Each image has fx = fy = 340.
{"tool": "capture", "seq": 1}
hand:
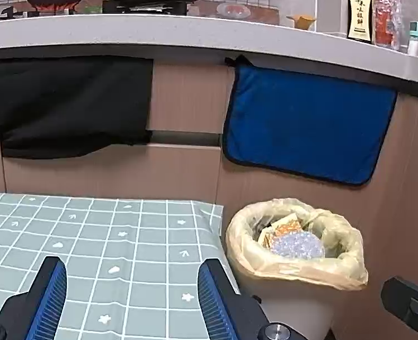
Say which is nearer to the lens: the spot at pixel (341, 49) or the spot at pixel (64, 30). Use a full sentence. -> Measured from the camera, the closer of the spot at pixel (341, 49) and the spot at pixel (64, 30) is the spot at pixel (64, 30).
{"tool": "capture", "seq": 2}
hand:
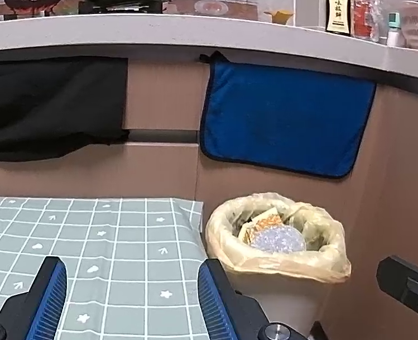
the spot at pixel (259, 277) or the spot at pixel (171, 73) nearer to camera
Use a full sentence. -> Between the spot at pixel (259, 277) and the spot at pixel (171, 73), the one closer to the camera is the spot at pixel (259, 277).
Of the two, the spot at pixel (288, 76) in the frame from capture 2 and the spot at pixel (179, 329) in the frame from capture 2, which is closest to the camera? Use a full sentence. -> Of the spot at pixel (288, 76) in the frame from capture 2 and the spot at pixel (179, 329) in the frame from capture 2, nearest the camera position is the spot at pixel (179, 329) in the frame from capture 2.
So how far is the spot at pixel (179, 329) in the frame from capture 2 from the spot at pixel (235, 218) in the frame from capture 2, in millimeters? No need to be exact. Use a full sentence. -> The actual distance between the spot at pixel (179, 329) in the frame from capture 2 and the spot at pixel (235, 218) in the frame from capture 2 is close to 291 mm.
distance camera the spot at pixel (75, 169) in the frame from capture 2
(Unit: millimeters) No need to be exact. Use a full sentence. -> From where the picture was taken, the spot at pixel (75, 169) in the frame from capture 2 is about 629 mm away.
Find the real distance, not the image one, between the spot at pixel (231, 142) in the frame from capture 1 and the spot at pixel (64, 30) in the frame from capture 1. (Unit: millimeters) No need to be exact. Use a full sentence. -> Taking depth into account, the spot at pixel (231, 142) in the frame from capture 1 and the spot at pixel (64, 30) in the frame from capture 1 are 364 mm apart.
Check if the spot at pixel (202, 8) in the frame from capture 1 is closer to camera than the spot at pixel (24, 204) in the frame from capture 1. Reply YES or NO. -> NO
